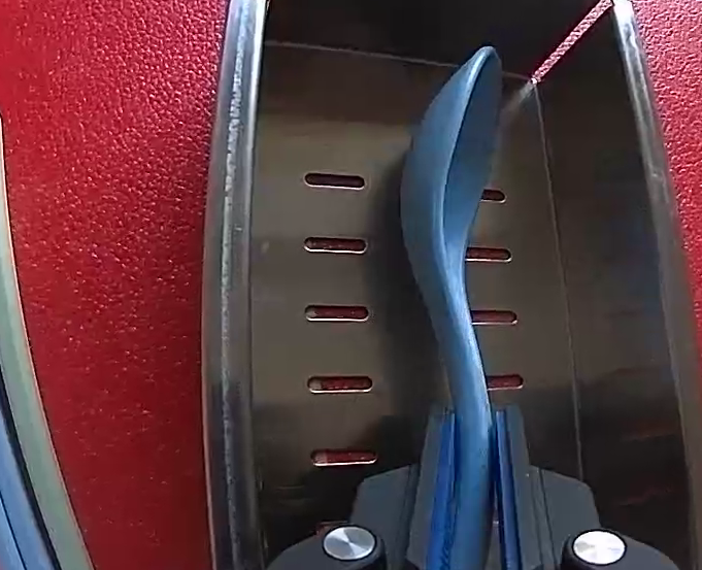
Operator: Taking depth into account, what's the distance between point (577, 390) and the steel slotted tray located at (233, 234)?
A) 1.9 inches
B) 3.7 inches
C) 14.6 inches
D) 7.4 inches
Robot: B
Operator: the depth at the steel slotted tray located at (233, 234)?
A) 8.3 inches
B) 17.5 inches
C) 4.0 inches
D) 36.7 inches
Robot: C
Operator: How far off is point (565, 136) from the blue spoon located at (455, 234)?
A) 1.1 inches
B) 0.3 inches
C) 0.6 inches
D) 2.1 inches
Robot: D
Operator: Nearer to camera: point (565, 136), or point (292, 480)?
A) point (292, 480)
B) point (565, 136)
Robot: A
